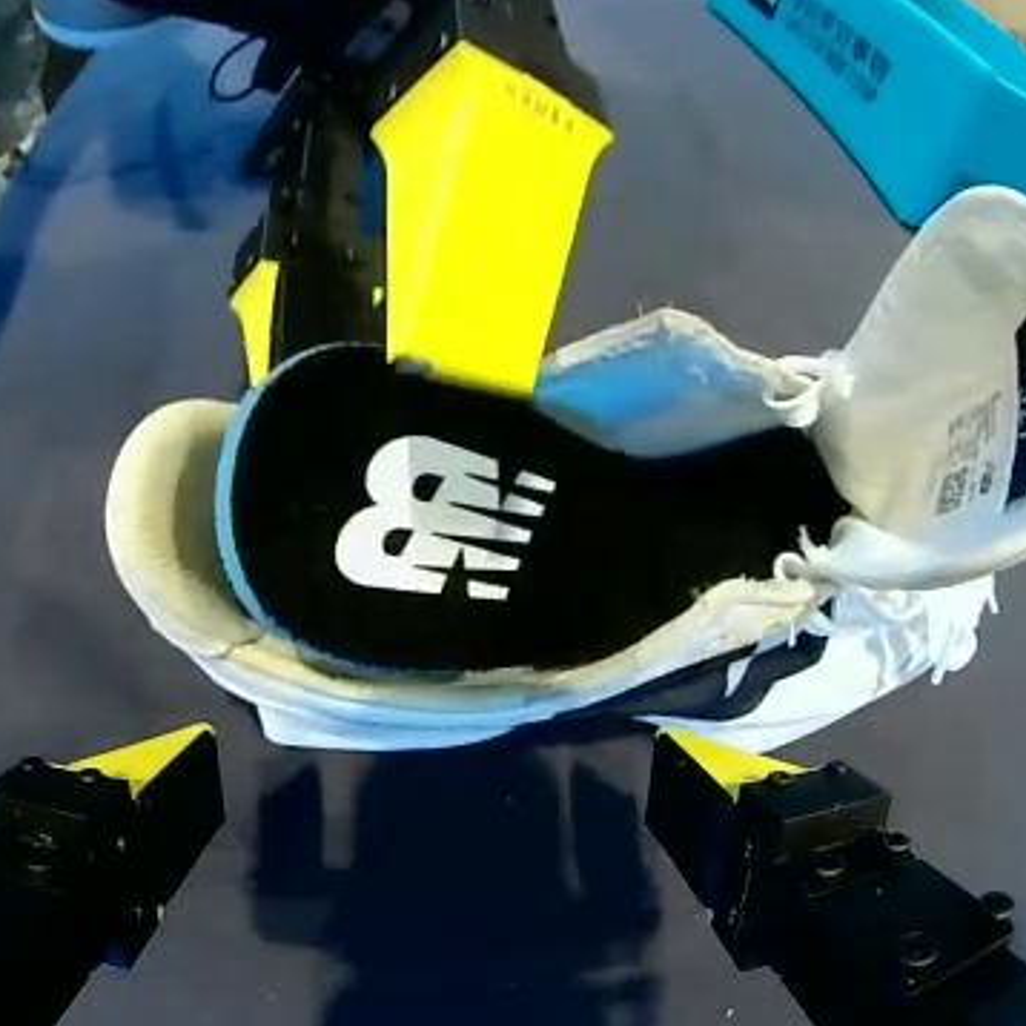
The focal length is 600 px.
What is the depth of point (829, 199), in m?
0.285
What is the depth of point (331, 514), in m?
0.113
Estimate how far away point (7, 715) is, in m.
0.196
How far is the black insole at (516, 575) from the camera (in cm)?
13.1
